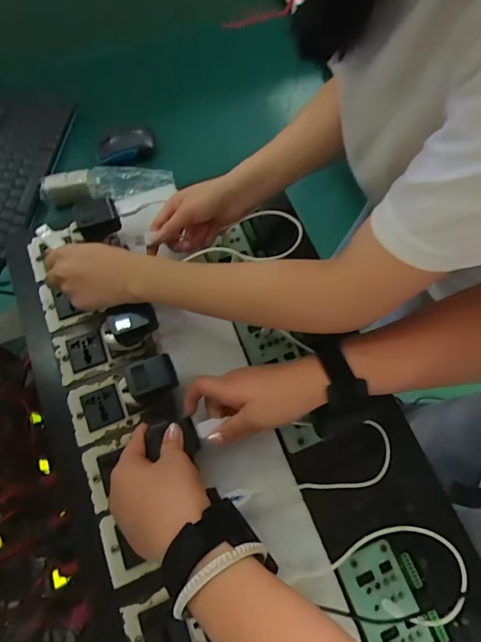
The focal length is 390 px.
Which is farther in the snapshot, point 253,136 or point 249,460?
point 253,136

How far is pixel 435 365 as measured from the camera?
1.047 feet

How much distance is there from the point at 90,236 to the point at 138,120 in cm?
69.5

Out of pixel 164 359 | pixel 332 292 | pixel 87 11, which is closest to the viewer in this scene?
pixel 332 292

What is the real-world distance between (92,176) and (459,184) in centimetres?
51.5

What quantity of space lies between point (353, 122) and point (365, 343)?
213mm

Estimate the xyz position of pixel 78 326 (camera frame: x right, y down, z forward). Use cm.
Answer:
(-19.3, 0.6, 46.5)

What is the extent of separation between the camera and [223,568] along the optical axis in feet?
0.815

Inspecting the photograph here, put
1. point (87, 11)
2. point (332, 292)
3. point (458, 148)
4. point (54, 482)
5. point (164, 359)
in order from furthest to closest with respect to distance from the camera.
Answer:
point (87, 11) → point (54, 482) → point (164, 359) → point (332, 292) → point (458, 148)

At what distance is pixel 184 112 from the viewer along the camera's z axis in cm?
100.7

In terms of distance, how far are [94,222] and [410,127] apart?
1.124ft

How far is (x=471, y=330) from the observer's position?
0.306 metres

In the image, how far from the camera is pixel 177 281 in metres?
0.371

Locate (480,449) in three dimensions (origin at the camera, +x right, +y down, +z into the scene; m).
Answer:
(0.340, 0.183, 0.555)

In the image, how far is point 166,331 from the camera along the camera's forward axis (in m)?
0.460

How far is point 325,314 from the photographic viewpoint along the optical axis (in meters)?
0.320

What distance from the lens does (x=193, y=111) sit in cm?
101.0

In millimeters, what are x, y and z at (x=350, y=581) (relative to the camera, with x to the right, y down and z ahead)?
(111, 263, 395)

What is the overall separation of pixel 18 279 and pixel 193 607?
0.433m

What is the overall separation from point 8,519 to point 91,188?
0.442 meters

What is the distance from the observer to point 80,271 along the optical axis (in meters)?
0.385

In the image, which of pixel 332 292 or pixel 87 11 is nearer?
pixel 332 292

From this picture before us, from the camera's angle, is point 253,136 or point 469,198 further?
point 253,136
